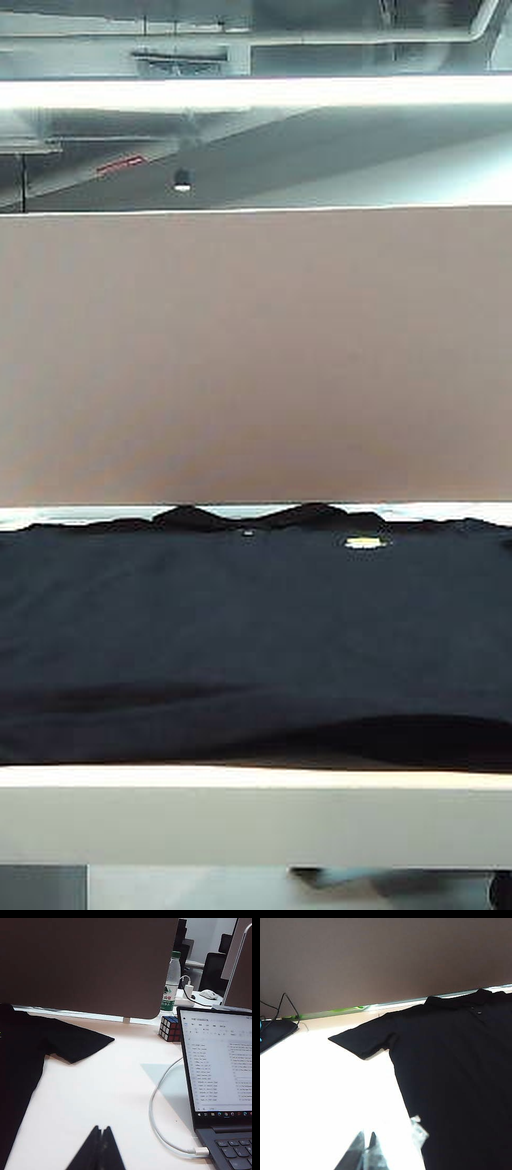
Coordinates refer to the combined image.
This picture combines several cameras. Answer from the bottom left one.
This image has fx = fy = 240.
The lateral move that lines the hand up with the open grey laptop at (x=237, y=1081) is 18.8 cm right.
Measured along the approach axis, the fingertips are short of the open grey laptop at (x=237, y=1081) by 24.9 cm.
